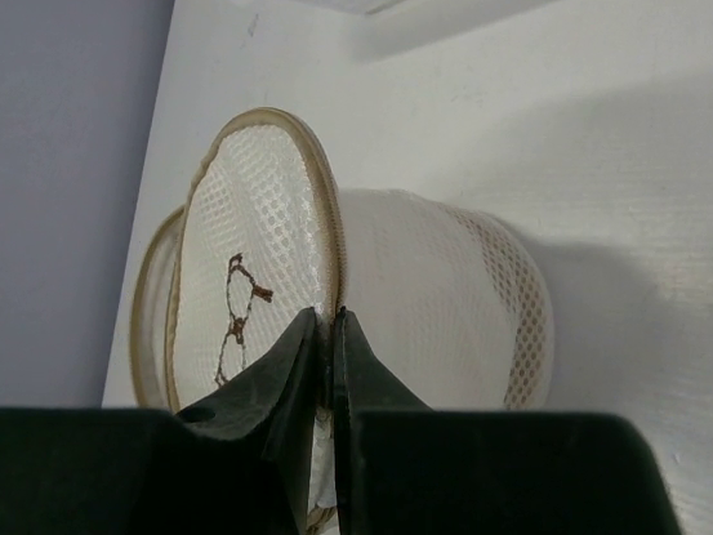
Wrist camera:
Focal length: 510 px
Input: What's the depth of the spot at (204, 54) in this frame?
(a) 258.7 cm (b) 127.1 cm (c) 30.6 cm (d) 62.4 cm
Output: d
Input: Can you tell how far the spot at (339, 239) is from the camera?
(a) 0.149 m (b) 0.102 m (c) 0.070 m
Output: a
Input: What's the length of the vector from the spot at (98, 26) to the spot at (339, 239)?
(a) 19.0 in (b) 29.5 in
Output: b
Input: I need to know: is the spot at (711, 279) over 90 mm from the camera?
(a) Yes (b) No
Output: a
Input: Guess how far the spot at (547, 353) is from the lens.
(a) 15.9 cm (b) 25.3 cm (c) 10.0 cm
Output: b
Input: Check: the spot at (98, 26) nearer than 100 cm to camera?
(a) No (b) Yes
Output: b
